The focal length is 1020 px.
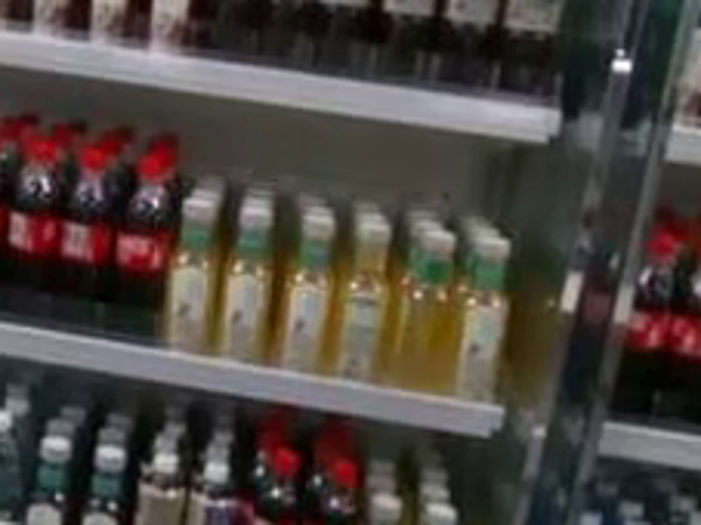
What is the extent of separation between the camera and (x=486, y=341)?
1296 millimetres

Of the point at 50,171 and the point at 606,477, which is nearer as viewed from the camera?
the point at 50,171

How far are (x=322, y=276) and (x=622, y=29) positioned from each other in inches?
16.81

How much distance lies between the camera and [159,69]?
123.2cm

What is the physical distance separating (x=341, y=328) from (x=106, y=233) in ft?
1.039

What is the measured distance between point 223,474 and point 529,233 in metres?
0.487

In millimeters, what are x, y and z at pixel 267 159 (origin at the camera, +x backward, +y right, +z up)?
(-1591, -135, 158)

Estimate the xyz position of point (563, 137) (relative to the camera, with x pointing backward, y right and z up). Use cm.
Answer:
(-127.0, 23.9, 14.3)

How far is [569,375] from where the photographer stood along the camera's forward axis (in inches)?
47.48

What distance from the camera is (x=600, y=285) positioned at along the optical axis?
1.192m

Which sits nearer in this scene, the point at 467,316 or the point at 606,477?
the point at 467,316

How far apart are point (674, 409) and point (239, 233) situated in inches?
22.81

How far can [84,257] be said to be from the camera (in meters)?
1.250

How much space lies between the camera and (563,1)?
1.297 metres

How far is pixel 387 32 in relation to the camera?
1296 millimetres

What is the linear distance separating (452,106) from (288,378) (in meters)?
0.377

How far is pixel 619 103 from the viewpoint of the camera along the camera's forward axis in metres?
1.172

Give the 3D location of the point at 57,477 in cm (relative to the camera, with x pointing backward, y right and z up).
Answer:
(-127.2, -38.2, -27.9)

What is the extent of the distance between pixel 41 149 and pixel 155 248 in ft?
0.649

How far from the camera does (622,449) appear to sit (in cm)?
129.8
